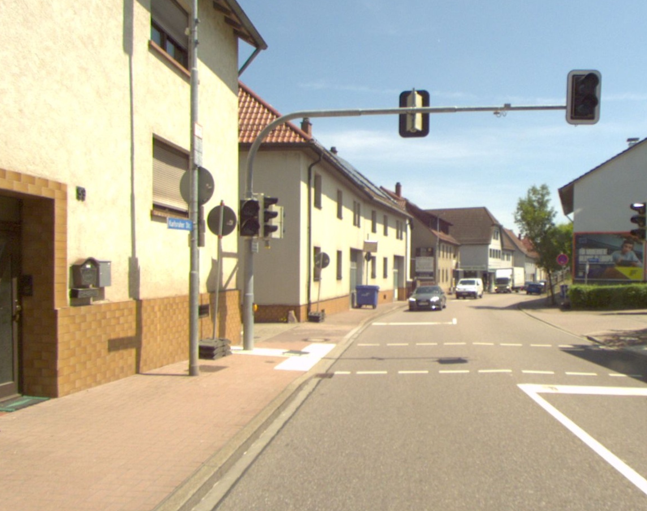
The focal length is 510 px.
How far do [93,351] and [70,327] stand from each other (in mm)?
555

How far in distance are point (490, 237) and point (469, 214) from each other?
19.4 ft

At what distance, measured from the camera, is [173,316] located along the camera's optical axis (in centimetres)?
912

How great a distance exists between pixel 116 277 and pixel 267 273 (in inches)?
414

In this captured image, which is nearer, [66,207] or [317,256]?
[66,207]

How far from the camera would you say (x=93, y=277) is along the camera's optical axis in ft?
23.1

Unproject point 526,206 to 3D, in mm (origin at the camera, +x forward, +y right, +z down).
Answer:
(28937, 12020, -2873)

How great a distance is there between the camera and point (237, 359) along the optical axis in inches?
426

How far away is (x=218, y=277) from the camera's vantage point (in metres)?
11.2

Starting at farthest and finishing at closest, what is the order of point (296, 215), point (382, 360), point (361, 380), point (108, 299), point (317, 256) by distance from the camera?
1. point (317, 256)
2. point (296, 215)
3. point (382, 360)
4. point (361, 380)
5. point (108, 299)

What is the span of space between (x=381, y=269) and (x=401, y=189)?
25214 millimetres

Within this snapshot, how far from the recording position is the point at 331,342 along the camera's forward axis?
46.1 ft

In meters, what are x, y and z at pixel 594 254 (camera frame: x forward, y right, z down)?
(27.53, 15.55, -0.08)

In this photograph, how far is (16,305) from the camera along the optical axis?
647 cm

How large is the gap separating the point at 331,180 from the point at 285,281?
19.4 ft

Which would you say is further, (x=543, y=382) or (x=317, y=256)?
(x=317, y=256)

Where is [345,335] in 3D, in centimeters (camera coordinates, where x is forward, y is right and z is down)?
(1569, 81, 248)

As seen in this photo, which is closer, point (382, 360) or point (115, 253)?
point (115, 253)

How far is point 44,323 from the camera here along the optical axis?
21.0ft

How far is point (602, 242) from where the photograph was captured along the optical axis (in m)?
27.4

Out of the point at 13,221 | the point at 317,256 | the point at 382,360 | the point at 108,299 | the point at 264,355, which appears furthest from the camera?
the point at 317,256

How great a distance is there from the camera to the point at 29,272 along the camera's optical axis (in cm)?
648

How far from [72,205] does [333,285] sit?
16.1 m
